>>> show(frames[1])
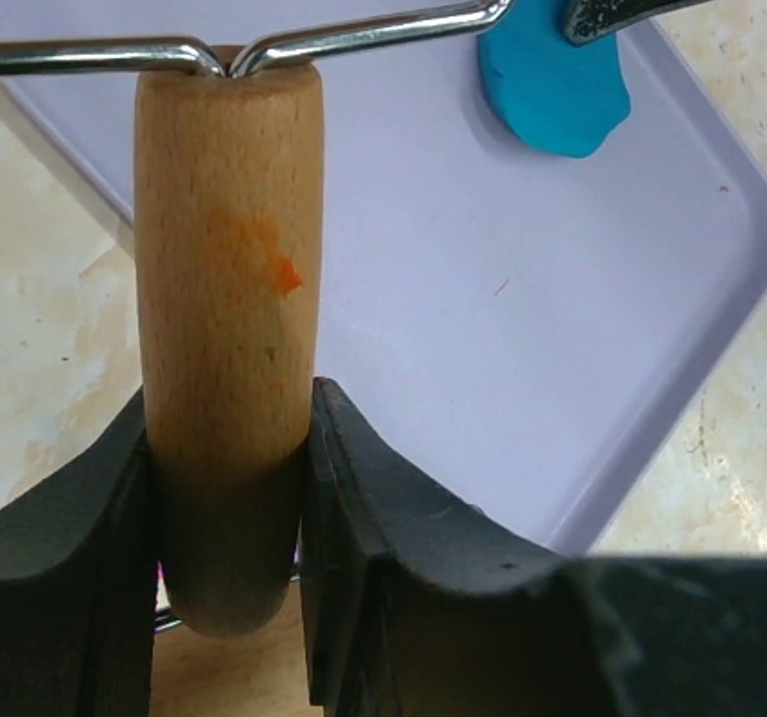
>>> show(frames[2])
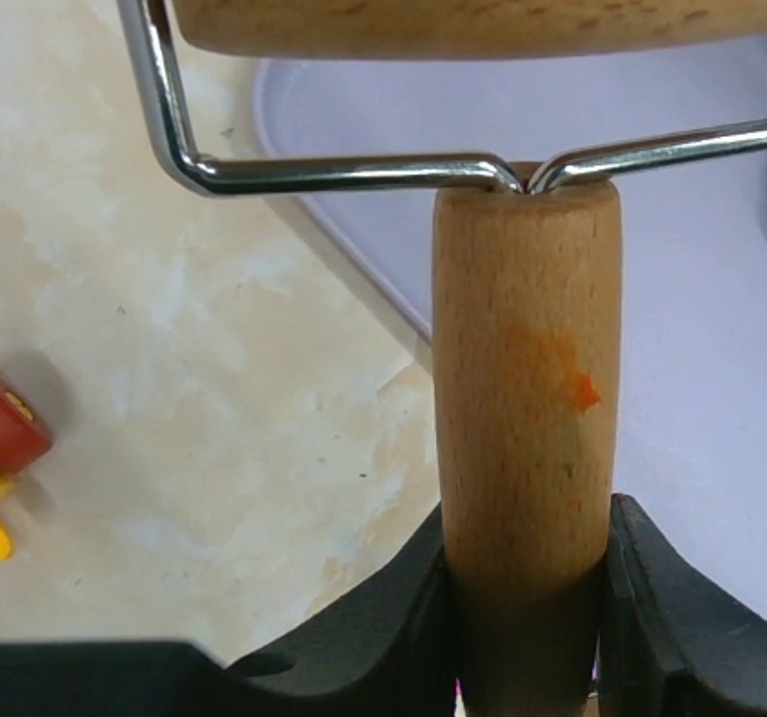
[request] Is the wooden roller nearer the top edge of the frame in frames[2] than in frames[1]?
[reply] no
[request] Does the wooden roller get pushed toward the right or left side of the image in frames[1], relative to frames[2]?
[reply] left
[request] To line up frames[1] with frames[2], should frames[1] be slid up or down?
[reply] down
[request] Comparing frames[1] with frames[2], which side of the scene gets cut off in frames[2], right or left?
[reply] right
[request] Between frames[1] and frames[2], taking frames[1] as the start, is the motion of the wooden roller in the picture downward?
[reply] yes
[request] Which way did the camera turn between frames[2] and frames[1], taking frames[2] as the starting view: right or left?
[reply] right
